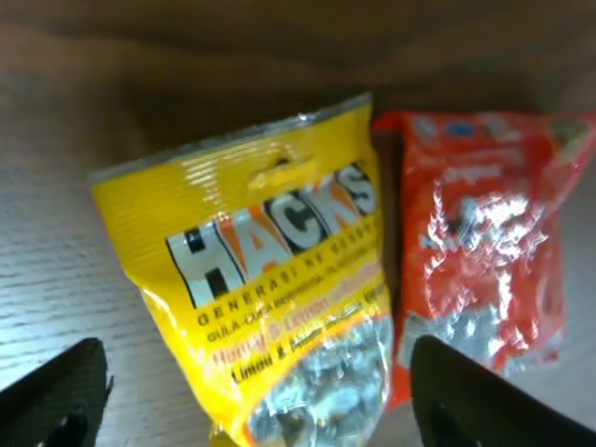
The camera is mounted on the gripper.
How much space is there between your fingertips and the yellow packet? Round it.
about 2 inches
